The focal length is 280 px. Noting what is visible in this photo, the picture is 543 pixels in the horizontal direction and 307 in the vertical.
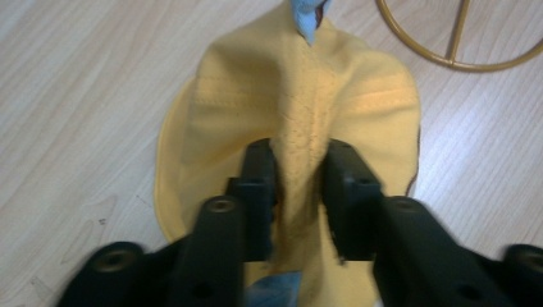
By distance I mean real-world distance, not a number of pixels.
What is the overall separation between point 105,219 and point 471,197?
27.7 centimetres

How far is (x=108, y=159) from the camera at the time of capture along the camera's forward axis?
21.6 cm

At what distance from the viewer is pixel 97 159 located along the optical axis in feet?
0.71

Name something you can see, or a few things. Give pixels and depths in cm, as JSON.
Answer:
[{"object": "blue tag", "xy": [306, 14], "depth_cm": 9.4}, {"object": "yellow fabric", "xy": [301, 96], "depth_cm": 9.1}]

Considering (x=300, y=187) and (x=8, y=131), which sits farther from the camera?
(x=8, y=131)

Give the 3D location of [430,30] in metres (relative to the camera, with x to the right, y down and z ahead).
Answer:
(0.131, -0.102, 0.227)

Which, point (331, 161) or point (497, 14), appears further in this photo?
point (497, 14)

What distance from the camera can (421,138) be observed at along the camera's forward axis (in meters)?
0.22

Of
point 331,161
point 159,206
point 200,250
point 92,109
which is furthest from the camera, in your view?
point 92,109

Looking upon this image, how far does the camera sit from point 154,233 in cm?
20.7

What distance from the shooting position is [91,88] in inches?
8.83

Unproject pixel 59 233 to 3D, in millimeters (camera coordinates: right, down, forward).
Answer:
(-160, 60, 208)

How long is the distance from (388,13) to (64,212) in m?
0.30

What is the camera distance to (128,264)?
2.21 inches

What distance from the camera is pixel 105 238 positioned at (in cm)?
20.7

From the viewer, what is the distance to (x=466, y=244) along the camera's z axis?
0.20 meters

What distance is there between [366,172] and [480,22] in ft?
0.77

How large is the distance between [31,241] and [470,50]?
37.4cm
